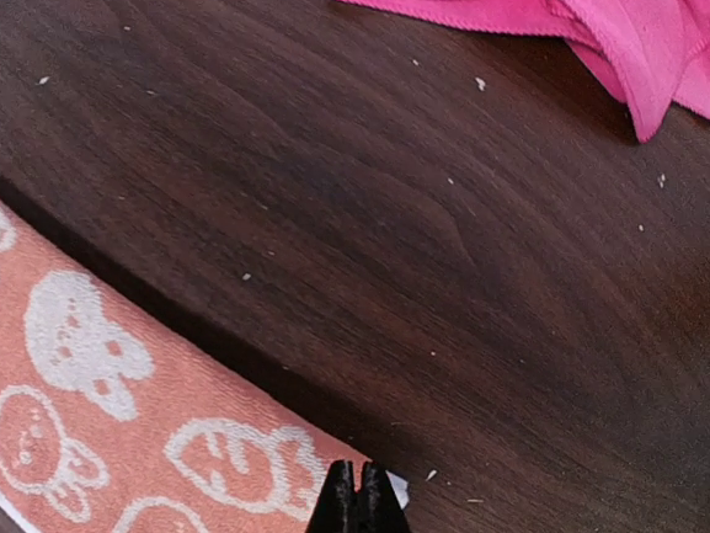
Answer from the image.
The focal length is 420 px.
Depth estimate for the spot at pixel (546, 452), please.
about 0.153 meters
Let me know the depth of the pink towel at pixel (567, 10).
about 0.160 meters
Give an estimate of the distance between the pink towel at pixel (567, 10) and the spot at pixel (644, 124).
about 0.070 meters
